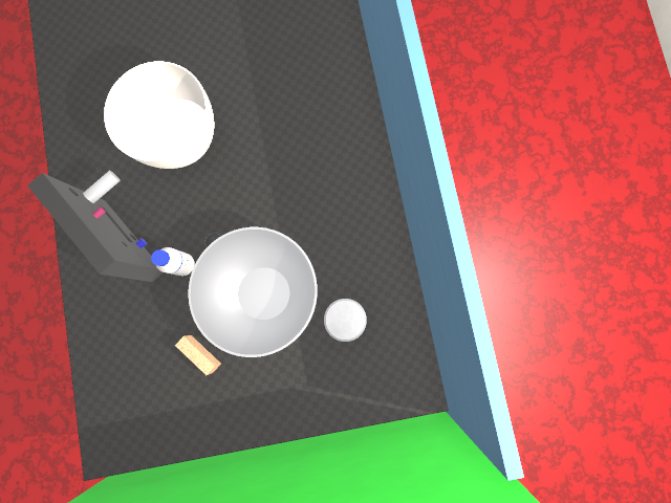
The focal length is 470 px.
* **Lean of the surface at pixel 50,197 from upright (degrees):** 90°
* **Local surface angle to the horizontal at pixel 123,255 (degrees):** 90°
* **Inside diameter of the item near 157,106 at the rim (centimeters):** 19.8 cm
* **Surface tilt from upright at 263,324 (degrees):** 49°
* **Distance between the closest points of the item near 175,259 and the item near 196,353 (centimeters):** 12.5 cm
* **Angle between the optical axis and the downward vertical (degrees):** 8°
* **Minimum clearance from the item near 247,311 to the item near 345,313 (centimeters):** 4.0 cm
